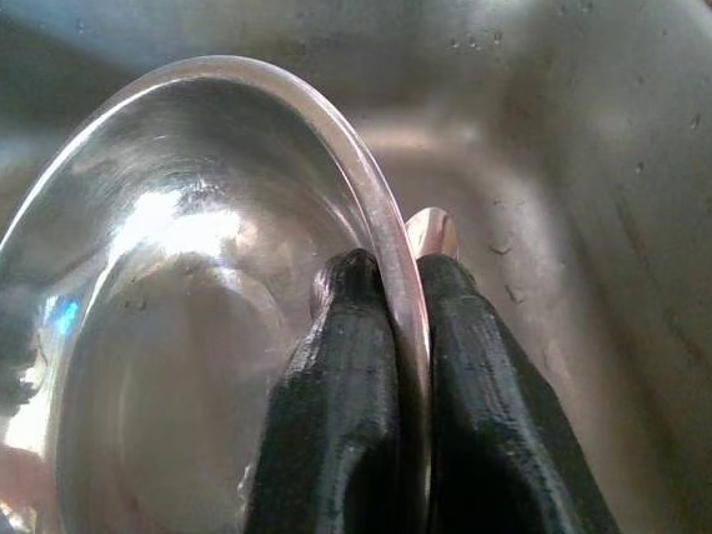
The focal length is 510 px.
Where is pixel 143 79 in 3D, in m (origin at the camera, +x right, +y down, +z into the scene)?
(-0.059, -0.052, 0.134)

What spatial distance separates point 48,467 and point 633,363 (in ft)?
0.721

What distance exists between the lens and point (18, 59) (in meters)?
0.261

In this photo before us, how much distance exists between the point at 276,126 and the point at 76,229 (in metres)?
0.096

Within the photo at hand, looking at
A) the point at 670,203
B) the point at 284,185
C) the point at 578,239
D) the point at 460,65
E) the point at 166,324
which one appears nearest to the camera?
the point at 284,185

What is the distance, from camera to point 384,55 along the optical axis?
276 millimetres

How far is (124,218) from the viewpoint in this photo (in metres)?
0.164

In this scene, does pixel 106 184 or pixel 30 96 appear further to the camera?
pixel 30 96

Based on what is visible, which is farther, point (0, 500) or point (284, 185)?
point (0, 500)

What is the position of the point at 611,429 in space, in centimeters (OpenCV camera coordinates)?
(10.6, 6.7, 21.0)

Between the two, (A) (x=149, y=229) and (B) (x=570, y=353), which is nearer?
(A) (x=149, y=229)

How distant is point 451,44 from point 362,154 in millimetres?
209

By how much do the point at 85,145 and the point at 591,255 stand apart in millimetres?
207

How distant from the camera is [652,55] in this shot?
182 mm

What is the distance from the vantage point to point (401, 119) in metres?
0.307

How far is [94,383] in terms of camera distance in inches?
6.37

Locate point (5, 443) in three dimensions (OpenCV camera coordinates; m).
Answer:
(-0.118, 0.059, 0.165)

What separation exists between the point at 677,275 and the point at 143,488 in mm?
189

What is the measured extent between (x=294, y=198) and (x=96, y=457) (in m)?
0.107

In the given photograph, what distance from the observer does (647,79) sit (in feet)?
0.604

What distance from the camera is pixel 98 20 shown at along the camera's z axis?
253 millimetres

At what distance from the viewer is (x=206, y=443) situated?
0.136m

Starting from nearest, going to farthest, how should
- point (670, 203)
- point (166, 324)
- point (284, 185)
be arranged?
point (284, 185), point (166, 324), point (670, 203)
